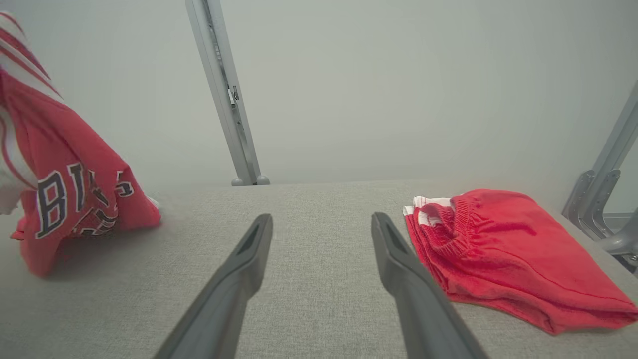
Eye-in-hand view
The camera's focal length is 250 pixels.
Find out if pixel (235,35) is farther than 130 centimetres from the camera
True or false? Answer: false
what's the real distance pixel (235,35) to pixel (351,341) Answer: 64.7 centimetres
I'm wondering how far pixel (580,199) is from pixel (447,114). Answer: 48.6 centimetres
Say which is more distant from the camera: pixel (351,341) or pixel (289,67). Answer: pixel (289,67)
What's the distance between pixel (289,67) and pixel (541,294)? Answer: 60.5 centimetres
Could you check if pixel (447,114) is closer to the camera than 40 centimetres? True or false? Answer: false
